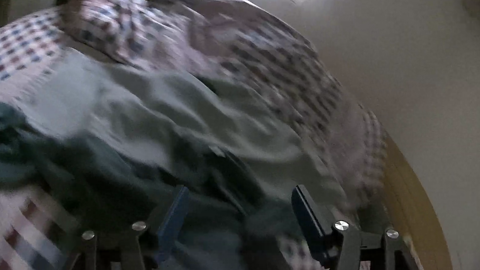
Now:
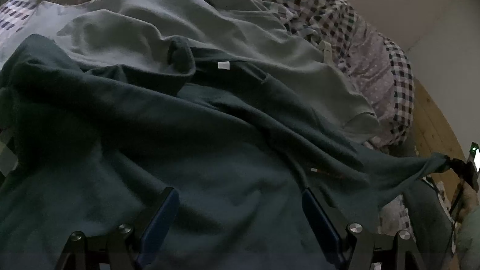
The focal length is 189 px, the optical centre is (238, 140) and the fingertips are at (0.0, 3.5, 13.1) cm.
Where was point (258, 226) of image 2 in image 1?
out of view
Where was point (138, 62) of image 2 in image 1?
[162, 154]
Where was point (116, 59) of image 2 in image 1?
[146, 152]
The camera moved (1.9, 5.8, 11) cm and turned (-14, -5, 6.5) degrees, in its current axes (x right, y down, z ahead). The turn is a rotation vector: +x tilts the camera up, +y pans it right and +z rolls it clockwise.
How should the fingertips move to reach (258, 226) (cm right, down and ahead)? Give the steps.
In image 1: out of view, so can't triangulate
Depth by eye ≈ 17.2 cm
Right of the camera ≈ 2.0 cm
Down from the camera ≈ 8.6 cm
Offset = (right, down, depth) − fingertips = (2.0, 8.6, 17.2) − (0.0, 3.5, 13.1) = (2.0, 5.1, 4.1) cm
Between the fingers? no
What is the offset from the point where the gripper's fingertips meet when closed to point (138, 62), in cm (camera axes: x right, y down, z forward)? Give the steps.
In image 1: (162, 154)
Lens distortion: too large to triangulate
Depth by eye ≈ 19.9 cm
Right of the camera ≈ -12.5 cm
Down from the camera ≈ -9.7 cm
Offset = (right, down, depth) − fingertips = (-12.5, -9.7, 19.9) − (0.0, 3.5, 13.1) = (-12.5, -13.2, 6.8) cm
Between the fingers? no
